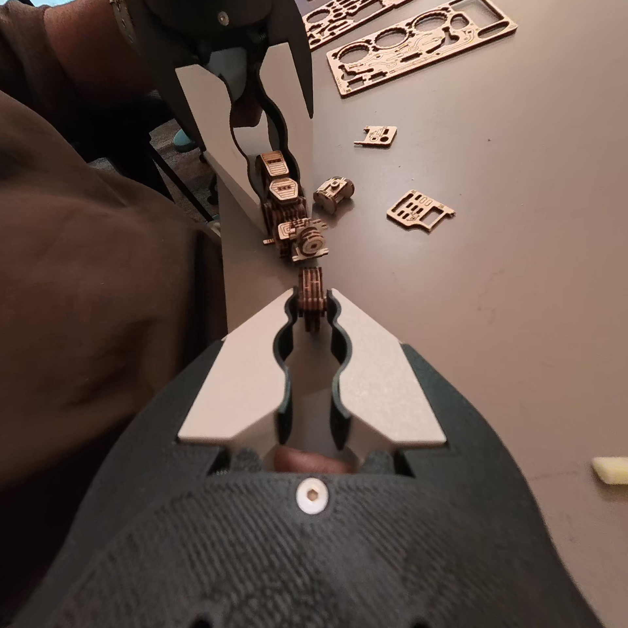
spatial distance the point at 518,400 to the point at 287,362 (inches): 5
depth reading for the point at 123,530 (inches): 2
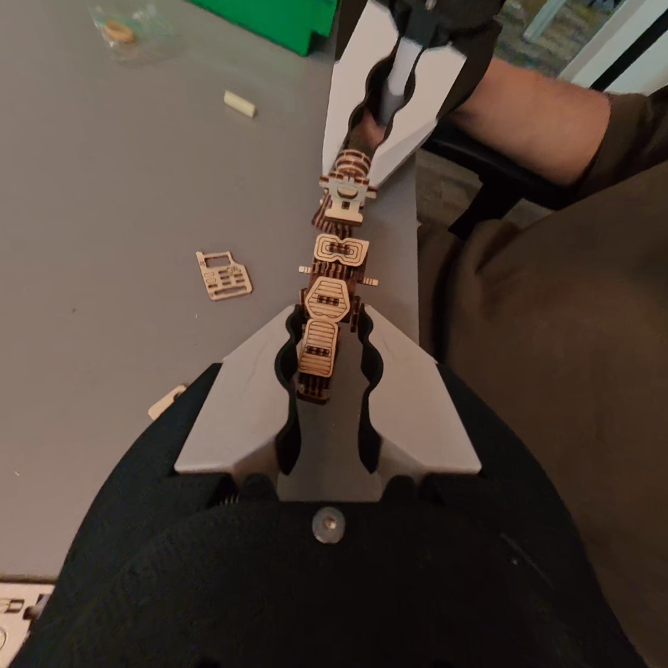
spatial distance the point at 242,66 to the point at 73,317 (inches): 11
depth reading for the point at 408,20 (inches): 7
